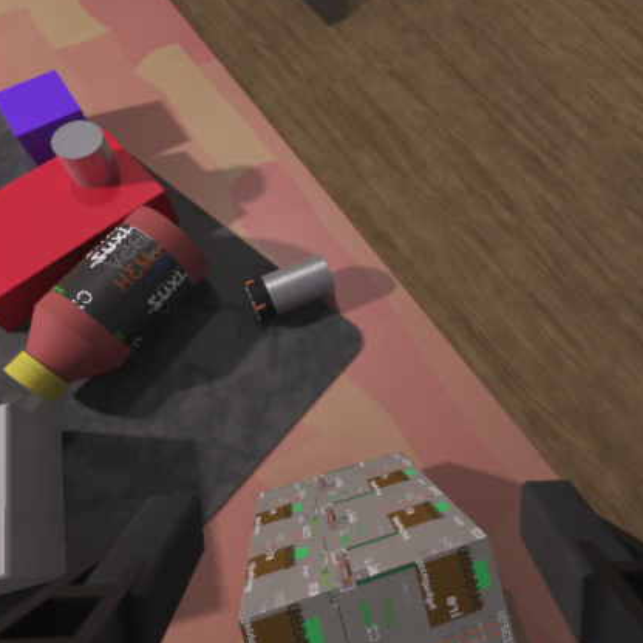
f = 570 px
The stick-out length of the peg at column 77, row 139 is 2.8cm.
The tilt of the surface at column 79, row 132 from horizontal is 0 degrees.
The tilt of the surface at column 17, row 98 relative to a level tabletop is 0 degrees.
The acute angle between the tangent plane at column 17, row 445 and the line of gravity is 1 degree.
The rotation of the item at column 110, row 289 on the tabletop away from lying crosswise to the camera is 54 degrees.
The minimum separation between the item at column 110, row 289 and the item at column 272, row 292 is 2.4cm.
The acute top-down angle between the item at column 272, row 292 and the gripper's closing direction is 24 degrees.
